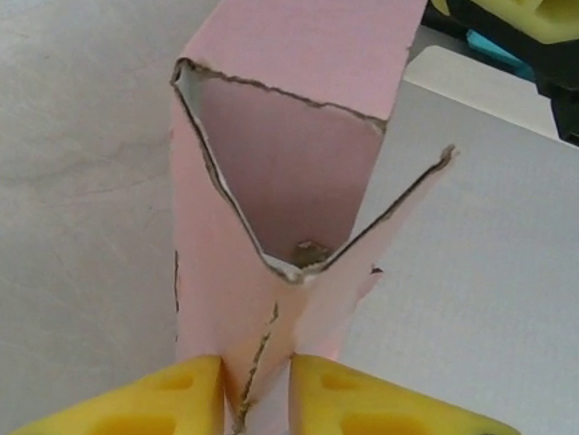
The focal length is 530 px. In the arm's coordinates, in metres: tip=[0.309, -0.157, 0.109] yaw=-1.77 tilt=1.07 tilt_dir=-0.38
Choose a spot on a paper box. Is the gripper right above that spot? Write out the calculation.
Paper box: at (287, 106)
Spot straight below the gripper: (257, 385)
Error right in the picture ≈ -0.011 m (measured in the arm's xy plane; from this camera angle, the point appears right of the landing spot)
Error up in the picture ≈ 0.024 m
Picture right, in the arm's axes = (cos(yaw), sin(yaw)) = (cos(-1.77), sin(-1.77)) = (-0.198, -0.980)
Picture up, in the arm's axes = (-sin(yaw), cos(yaw)) = (0.980, -0.198)
Move = error right * picture right + error up * picture up = -0.011 * (-0.198, -0.980) + 0.024 * (0.980, -0.198) = (0.026, 0.006) m
Target = tip + move = (0.309, -0.157) + (0.026, 0.006) = (0.335, -0.151) m
Distance to move = sqrt(0.026^2 + 0.006^2) = 0.027 m
Lined up (within 0.02 m)? 0.027 >= 0.02, so no
